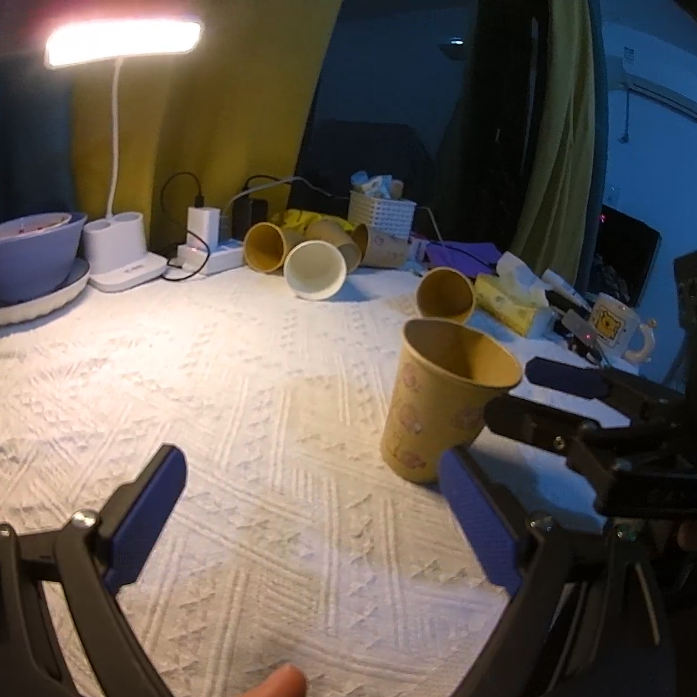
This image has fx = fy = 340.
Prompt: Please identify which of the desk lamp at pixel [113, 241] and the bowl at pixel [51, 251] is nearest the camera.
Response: The bowl.

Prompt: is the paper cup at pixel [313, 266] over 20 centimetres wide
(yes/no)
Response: No.

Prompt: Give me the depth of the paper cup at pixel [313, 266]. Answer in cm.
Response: Approximately 39.2 centimetres.

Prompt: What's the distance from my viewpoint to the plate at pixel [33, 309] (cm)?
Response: Approximately 25.6 centimetres.

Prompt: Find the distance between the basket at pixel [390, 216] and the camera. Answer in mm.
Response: Approximately 555 millimetres.

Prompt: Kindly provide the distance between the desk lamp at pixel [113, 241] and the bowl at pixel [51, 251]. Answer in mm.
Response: Approximately 105 millimetres.

